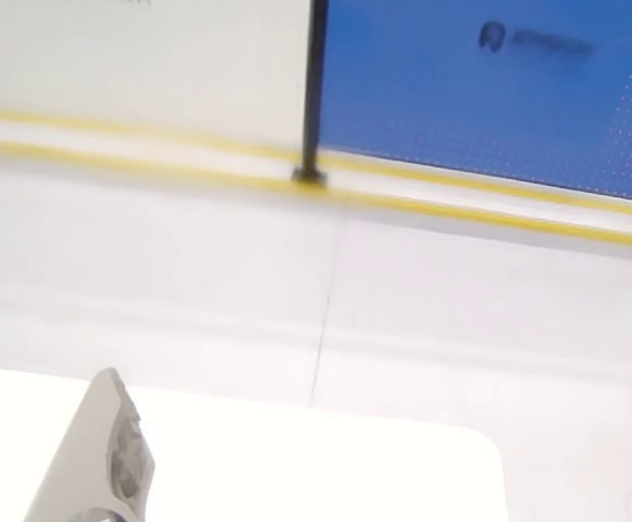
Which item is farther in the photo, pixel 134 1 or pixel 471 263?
pixel 134 1

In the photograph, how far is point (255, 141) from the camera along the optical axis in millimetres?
2301

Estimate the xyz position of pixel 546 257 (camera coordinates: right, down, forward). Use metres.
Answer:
(0.806, -0.017, 1.889)

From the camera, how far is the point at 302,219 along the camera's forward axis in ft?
6.550

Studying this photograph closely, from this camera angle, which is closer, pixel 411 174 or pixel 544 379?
pixel 544 379

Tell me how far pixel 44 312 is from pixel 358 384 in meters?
0.845

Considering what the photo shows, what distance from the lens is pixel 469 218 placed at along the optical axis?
204.7 centimetres

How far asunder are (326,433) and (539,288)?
146.0 centimetres

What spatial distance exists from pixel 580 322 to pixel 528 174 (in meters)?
0.767

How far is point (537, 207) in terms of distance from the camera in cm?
217.1

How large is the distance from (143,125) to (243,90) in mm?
433

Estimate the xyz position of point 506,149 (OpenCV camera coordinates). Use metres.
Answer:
(0.722, -0.429, 2.122)

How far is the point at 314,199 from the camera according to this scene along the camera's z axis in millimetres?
2121

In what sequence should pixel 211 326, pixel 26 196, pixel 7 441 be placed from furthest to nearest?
pixel 26 196
pixel 211 326
pixel 7 441

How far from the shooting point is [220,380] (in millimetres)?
1370

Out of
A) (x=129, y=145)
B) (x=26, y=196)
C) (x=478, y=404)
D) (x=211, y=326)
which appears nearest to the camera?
(x=478, y=404)

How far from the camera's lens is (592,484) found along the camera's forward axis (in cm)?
111.7

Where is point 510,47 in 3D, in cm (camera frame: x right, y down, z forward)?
(66.6, -73.9, 194.0)

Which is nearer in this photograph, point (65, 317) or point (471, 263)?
point (65, 317)

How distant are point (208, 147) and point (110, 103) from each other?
37.4cm

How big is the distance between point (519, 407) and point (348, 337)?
0.492m

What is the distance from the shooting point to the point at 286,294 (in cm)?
165.1

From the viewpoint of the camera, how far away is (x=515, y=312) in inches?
64.08
